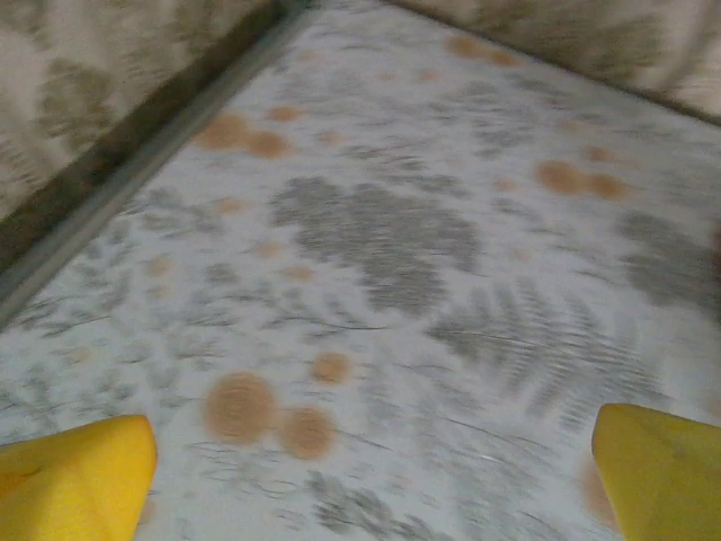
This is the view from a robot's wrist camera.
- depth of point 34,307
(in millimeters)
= 260
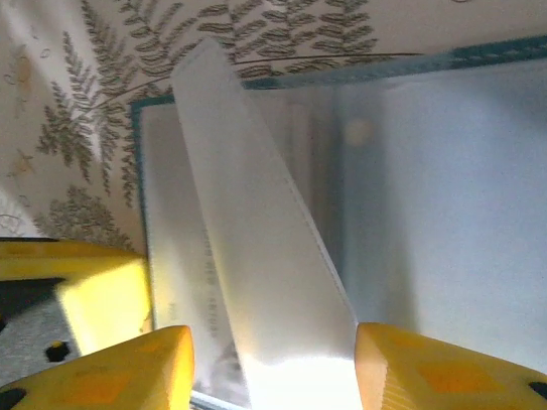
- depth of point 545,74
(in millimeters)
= 77
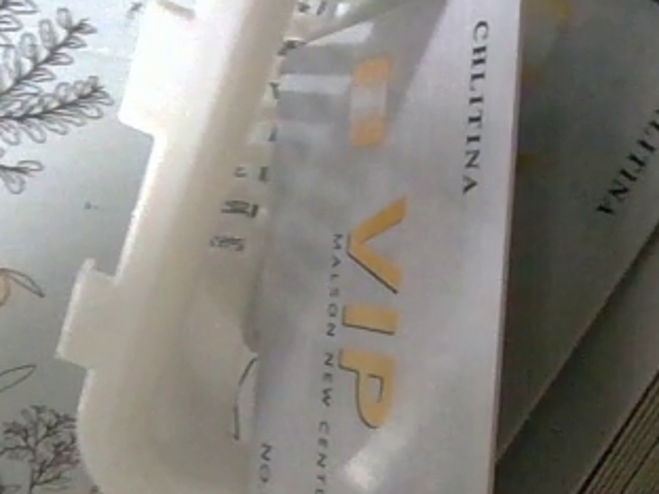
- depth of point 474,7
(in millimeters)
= 84
